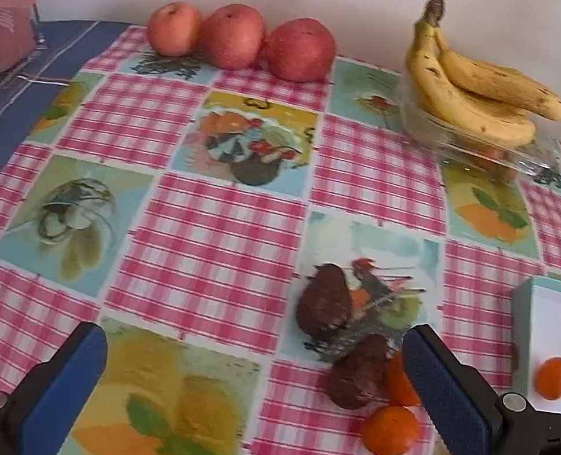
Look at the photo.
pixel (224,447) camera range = 0.184m
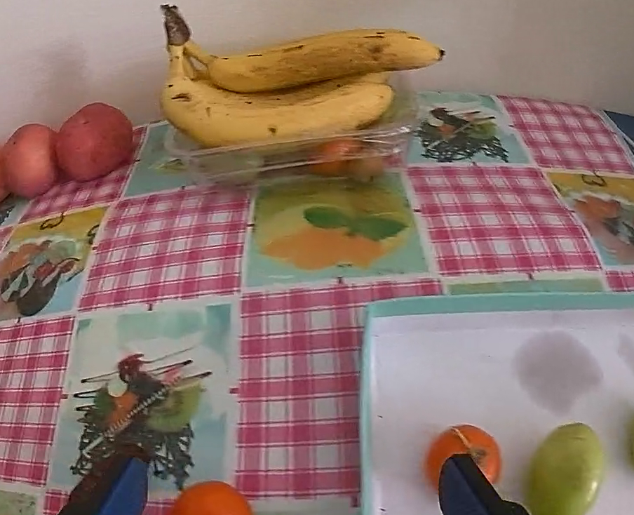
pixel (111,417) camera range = 0.219m
